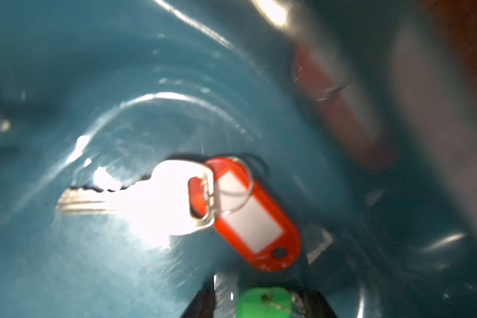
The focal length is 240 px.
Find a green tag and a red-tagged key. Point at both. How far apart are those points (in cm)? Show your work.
Green tag: pixel (266, 305), depth ≈ 9.4 cm
Red-tagged key: pixel (259, 229), depth ≈ 8.7 cm
Difference in the image plane ≈ 2.9 cm
Depth difference = 9.4 - 8.7 = 0.7 cm
Straight-line distance = √(difference in the image plane² + depth difference²) = √(2.9² + 0.7²) = 3.0 cm
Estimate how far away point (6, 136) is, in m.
0.075
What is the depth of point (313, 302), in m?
0.085
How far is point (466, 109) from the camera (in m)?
0.089
